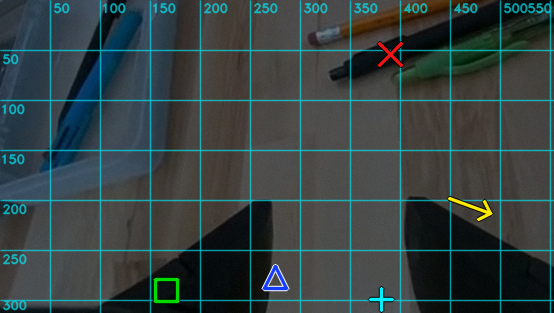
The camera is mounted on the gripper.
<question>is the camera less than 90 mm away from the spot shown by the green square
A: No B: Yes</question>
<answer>B</answer>
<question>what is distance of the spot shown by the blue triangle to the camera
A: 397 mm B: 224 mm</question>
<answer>B</answer>
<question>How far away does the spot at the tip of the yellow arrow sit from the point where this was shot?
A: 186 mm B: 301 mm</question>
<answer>A</answer>
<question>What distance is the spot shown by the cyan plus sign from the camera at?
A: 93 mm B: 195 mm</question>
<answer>B</answer>
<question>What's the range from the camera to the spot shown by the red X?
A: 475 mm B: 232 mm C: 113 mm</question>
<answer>B</answer>
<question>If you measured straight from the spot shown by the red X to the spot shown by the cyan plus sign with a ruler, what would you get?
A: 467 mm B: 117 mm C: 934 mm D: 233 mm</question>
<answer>B</answer>
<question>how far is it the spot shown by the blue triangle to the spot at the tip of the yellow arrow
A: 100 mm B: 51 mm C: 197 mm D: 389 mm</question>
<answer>A</answer>
